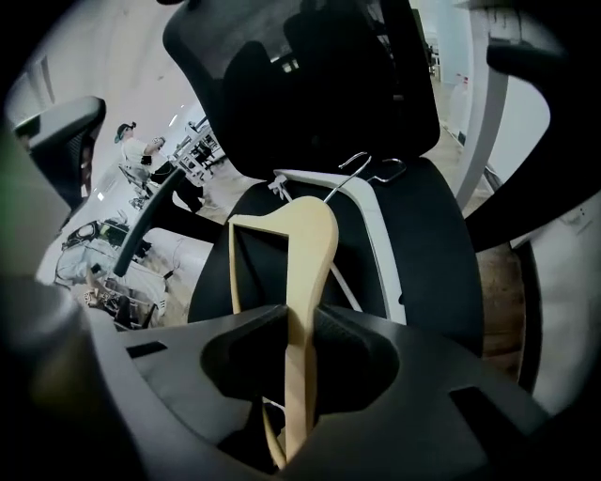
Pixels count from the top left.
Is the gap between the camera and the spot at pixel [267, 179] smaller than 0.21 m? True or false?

False

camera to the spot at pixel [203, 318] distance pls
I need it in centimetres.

Somewhere near 22.4 cm.

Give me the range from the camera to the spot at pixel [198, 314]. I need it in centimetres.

Approximately 23.3 cm.

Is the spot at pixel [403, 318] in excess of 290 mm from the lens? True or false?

False

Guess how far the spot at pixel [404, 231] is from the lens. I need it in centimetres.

Roughly 17.3 cm from the viewpoint.

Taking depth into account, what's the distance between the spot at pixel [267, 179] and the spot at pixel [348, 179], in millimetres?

Somewhere around 254 mm.

